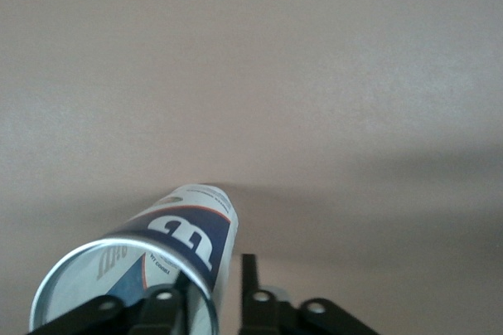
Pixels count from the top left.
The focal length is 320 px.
The can lies roughly 36 millimeters from the fingertips.
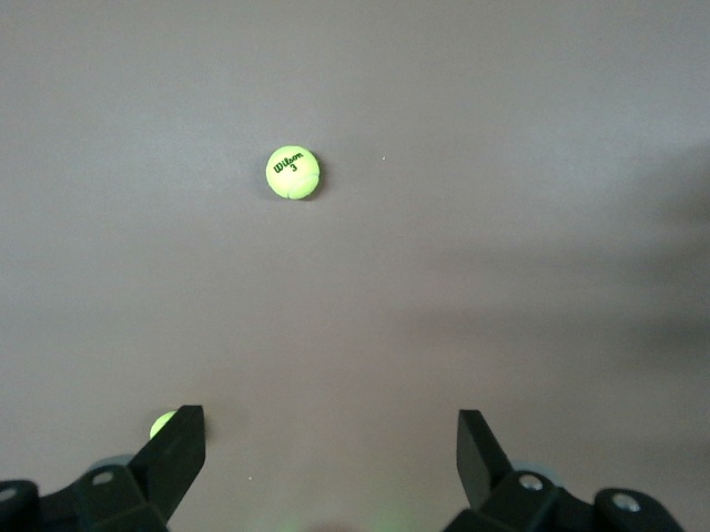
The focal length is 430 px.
The ball at <292, 166> lies roughly 425 millimeters from the fingertips.
